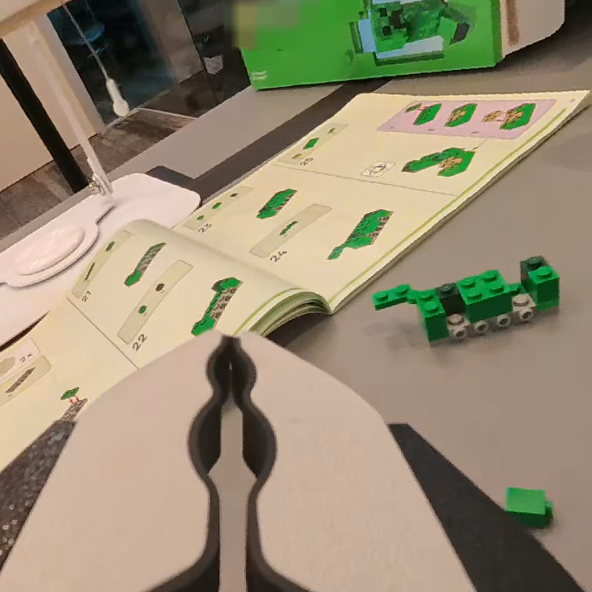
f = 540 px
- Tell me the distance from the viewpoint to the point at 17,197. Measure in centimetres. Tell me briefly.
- Seen from the camera, the point at 17,197 lies at a depth of 319.8 centimeters.
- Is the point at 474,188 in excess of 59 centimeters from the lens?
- nope
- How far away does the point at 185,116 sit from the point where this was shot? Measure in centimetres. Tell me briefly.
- The depth of the point at 185,116 is 324.1 centimeters.
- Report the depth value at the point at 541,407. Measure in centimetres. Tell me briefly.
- The distance between the lens and the point at 541,407 is 18.5 centimeters.
